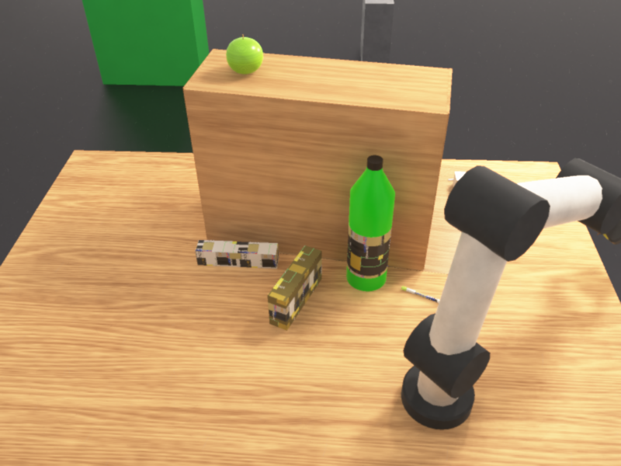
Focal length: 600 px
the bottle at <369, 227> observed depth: 1.18 m
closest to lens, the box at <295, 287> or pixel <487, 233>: pixel <487, 233>
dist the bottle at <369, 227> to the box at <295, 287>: 0.19 m
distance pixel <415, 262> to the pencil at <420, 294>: 0.08 m
